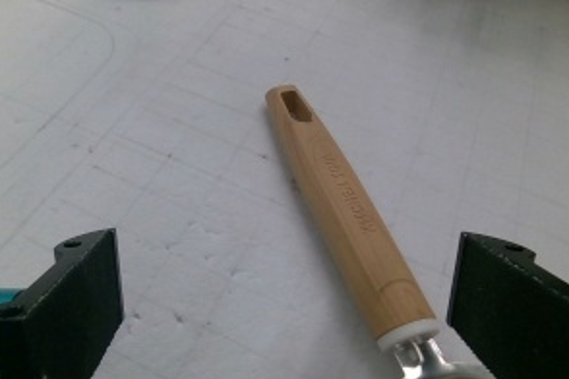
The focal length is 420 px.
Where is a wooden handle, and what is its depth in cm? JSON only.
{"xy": [388, 294], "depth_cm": 13.1}
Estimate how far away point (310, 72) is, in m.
0.213
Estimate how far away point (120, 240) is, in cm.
15.4
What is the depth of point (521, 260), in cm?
8.4
